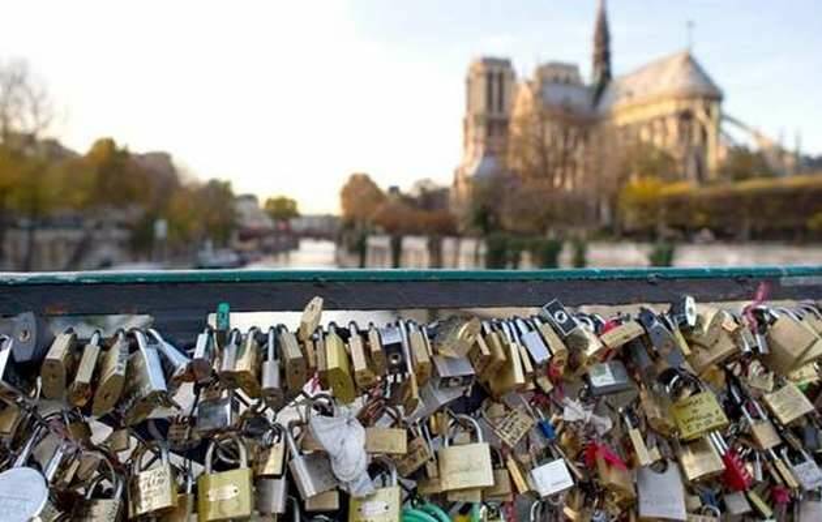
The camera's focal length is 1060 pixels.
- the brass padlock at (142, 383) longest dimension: 0.07 metres
